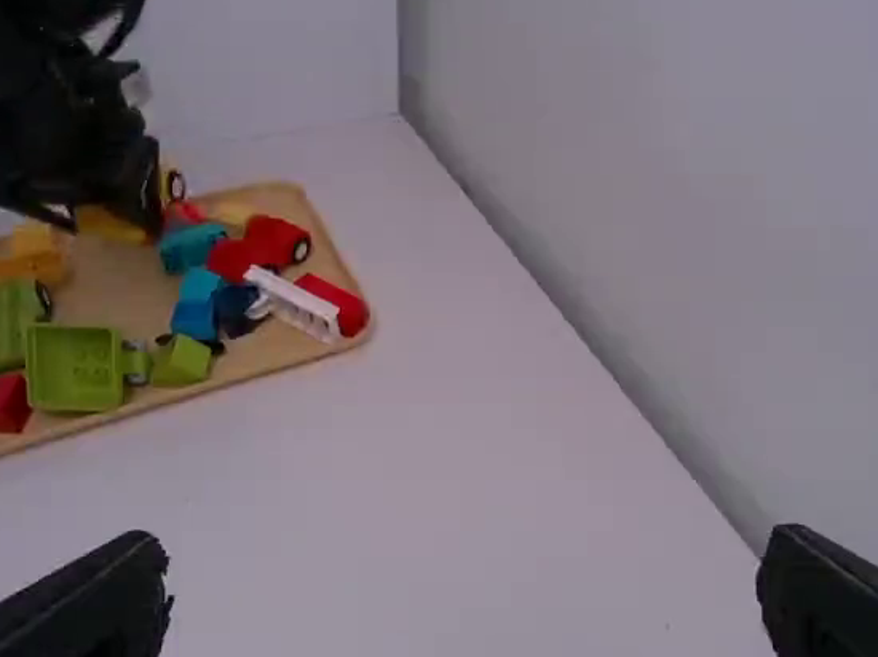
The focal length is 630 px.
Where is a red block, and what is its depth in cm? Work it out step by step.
Location: (3, 413)
Endpoints: (2, 377), (2, 432)
Apparent size = 432 - 377 = 55 px
True size ~ 4.2 cm
Distance = focal length * true size / apparent size = 630 * 4.2 / 55 = 48.1 cm
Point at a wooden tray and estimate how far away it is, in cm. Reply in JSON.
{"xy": [120, 287], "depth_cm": 57.6}
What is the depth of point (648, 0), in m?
0.432
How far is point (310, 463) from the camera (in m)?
0.464
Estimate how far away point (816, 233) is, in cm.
36.0
